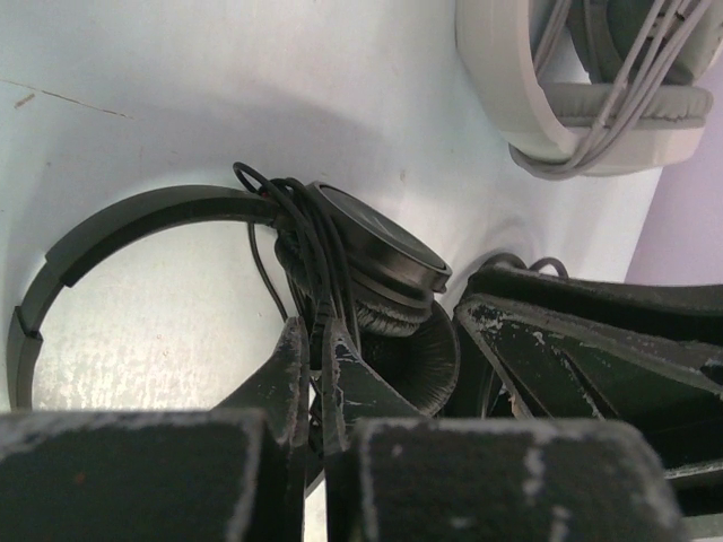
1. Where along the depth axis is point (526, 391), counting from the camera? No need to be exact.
It's 19 centimetres away.
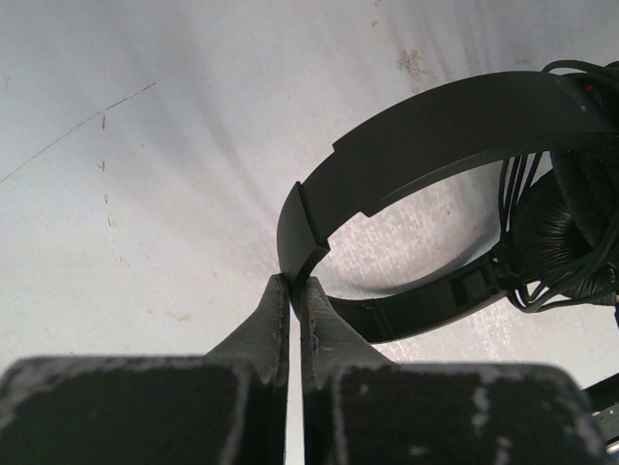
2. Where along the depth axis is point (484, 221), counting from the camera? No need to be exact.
It's 23 centimetres away.
